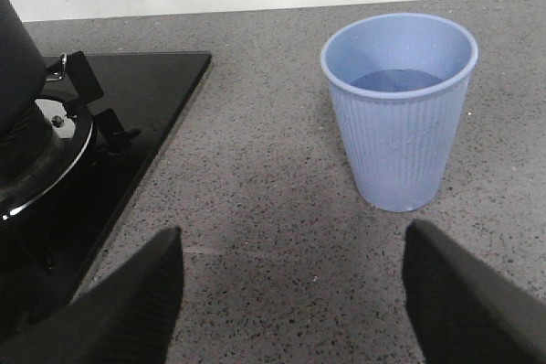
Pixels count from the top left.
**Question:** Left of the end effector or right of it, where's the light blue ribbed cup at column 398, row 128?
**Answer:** right

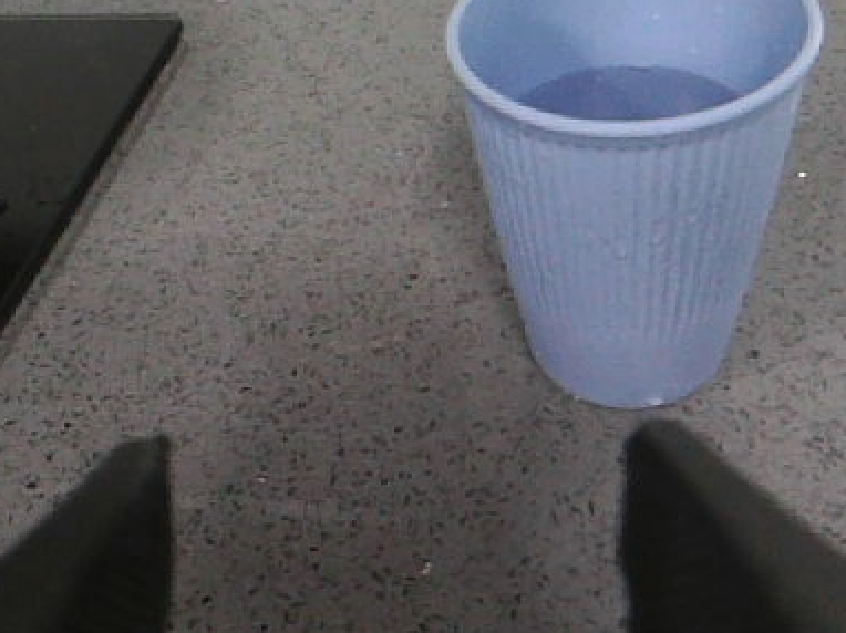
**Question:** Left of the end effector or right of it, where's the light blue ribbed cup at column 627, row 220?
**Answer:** right

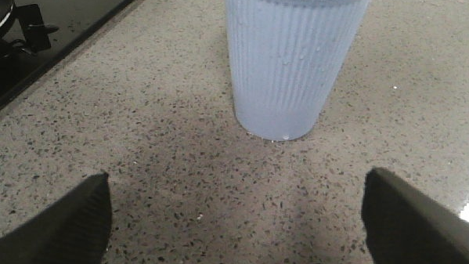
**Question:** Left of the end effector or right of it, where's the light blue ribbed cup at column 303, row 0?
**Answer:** right

